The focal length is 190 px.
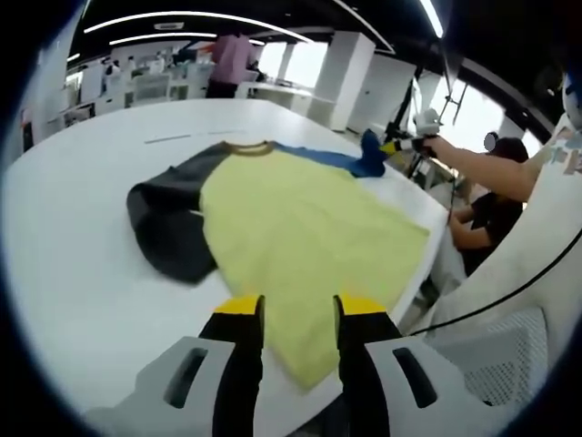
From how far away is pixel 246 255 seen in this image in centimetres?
20.6

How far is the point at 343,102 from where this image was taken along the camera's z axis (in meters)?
3.62

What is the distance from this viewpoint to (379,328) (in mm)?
70

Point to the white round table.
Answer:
(82, 264)

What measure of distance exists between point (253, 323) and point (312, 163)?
0.40 metres

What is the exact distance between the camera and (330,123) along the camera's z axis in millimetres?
3822

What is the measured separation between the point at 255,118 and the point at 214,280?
0.64m

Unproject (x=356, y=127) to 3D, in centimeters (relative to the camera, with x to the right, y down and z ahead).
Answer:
(149.0, -226.5, 443.3)

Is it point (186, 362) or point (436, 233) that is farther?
point (436, 233)

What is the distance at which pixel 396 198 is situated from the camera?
0.44 metres

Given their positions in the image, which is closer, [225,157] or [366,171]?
[225,157]

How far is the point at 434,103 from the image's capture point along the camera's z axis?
2915mm

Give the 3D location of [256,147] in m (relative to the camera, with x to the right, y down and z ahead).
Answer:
(-0.098, -0.157, 0.423)

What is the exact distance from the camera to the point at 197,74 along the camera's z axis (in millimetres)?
1522

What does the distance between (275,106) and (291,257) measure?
98.1 cm

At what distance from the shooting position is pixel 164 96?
4.678ft

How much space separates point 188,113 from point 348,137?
4054 mm

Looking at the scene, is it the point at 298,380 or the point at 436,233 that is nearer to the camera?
the point at 298,380
